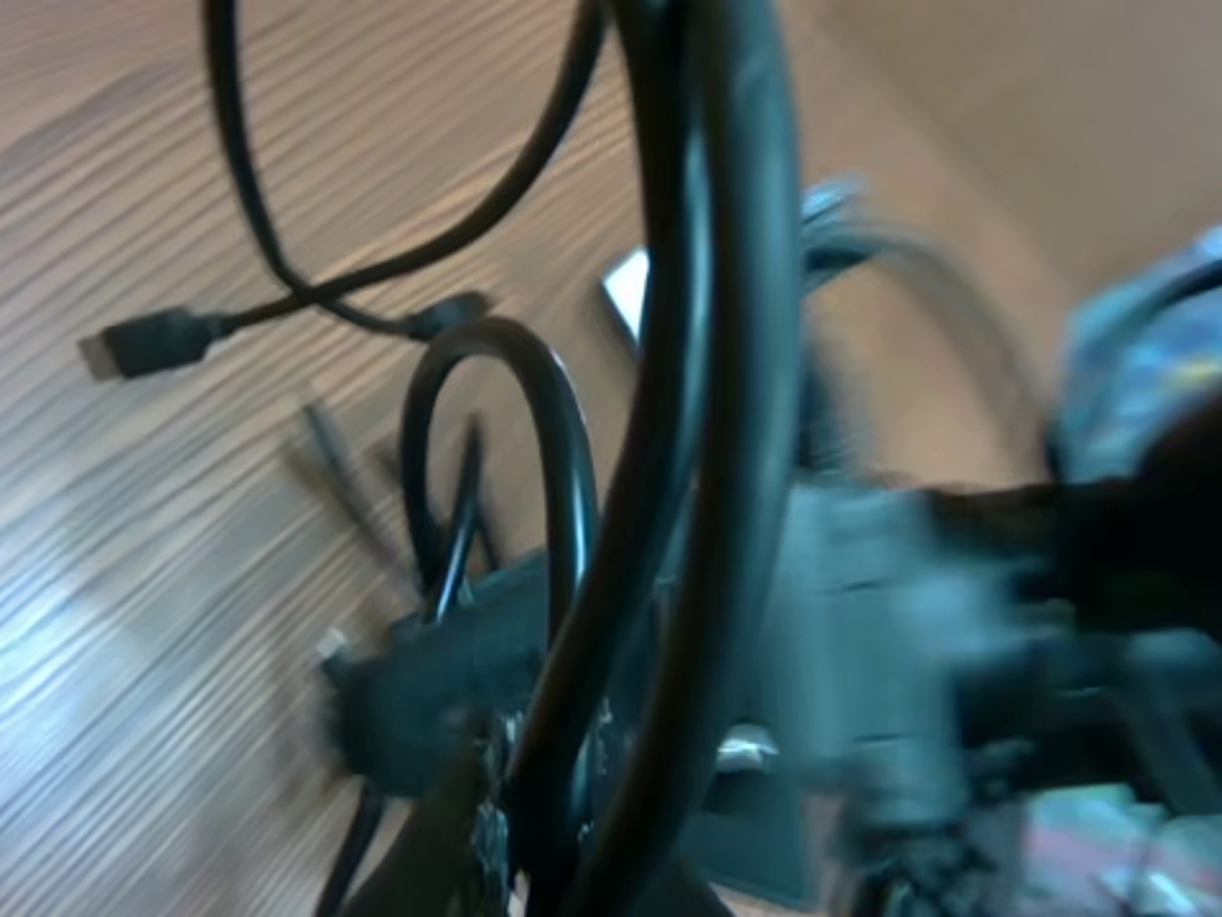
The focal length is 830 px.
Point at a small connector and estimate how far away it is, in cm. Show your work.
Pixel: (161, 342)
Opposite edges: (86, 360), (224, 325)
Apparent size = √((224 - 86)² + (360 - 325)²) = 142 px
Actual size ≈ 5.2 cm
Depth = focal length · actual size / apparent size = 830 · 5.2 / 142 = 30.4 cm
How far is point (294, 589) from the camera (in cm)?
30.5
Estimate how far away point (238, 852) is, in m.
0.261
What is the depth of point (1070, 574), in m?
0.177
